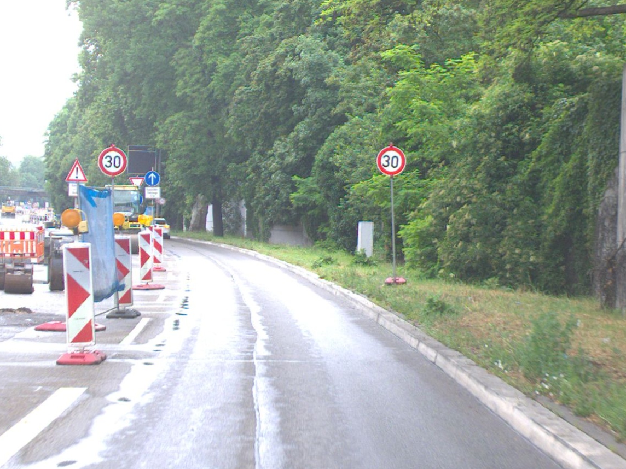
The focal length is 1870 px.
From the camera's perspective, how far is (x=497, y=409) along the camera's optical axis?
15.6 m

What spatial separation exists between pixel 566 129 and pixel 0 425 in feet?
94.3

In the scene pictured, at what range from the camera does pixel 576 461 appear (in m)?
11.7

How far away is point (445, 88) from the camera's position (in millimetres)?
45580

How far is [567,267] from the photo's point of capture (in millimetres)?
39808

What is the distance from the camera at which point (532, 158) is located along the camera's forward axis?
42.6 m

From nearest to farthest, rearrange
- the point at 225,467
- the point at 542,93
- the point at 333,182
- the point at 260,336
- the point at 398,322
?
the point at 225,467 < the point at 260,336 < the point at 398,322 < the point at 542,93 < the point at 333,182

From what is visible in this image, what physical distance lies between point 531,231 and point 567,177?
1435 mm

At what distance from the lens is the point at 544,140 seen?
41468 millimetres

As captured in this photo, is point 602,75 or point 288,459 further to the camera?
point 602,75

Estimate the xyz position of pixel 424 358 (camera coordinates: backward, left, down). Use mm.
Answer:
(-20699, -1230, 1367)

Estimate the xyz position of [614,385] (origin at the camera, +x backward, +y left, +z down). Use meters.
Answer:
(-14.80, -2.38, 1.18)

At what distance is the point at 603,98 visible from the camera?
3989 centimetres

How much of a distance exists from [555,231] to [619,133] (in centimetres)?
516

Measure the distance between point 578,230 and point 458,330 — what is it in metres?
16.3

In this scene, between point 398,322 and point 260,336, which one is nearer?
point 260,336

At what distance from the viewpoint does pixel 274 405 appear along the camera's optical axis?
15414 millimetres

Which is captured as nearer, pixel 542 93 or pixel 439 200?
pixel 542 93

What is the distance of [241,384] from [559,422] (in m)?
4.84

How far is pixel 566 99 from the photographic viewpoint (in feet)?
140

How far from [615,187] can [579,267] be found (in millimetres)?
4054

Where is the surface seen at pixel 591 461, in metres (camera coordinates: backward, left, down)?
(-11.25, -1.67, 1.35)

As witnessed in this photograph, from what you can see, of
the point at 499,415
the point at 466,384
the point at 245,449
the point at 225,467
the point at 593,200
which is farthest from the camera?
the point at 593,200
